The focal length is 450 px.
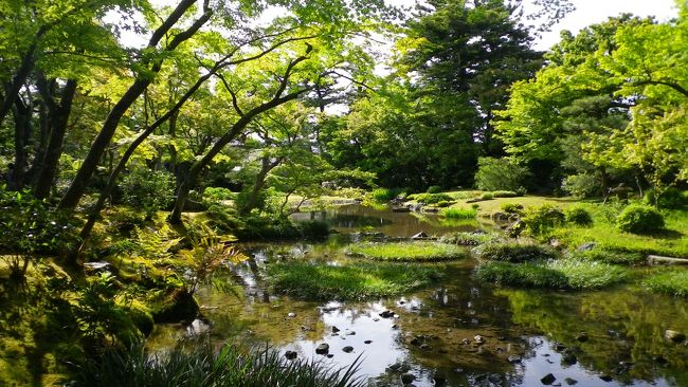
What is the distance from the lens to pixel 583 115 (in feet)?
76.6

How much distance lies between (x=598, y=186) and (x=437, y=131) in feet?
49.2

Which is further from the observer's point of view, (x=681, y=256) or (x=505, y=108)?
(x=505, y=108)

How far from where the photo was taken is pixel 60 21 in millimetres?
5570

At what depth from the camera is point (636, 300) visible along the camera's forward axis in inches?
357

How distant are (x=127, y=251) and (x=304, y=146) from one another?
1341 centimetres

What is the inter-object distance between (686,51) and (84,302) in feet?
55.3

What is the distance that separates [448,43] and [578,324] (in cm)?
3256

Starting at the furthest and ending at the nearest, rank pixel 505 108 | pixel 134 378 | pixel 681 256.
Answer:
pixel 505 108 → pixel 681 256 → pixel 134 378

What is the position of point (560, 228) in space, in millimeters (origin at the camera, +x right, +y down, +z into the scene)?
(7635, 1251, 16016)

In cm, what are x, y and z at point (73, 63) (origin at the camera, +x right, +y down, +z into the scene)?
(-384, -184, 645)

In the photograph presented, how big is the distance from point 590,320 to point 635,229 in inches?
336

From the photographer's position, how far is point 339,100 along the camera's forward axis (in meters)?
42.2

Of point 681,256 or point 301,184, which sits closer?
point 681,256

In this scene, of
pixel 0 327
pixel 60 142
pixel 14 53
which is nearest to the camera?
pixel 0 327

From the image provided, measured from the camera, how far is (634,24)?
20031 mm

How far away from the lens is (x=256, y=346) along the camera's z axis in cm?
666

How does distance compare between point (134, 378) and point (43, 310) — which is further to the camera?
point (43, 310)

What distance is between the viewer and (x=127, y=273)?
26.6ft

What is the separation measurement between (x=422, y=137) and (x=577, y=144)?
14981mm

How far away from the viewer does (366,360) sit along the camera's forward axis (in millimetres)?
6379

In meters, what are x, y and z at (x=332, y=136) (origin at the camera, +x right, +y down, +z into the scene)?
(-1.08, -5.48, 43.97)

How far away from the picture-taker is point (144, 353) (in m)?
4.74
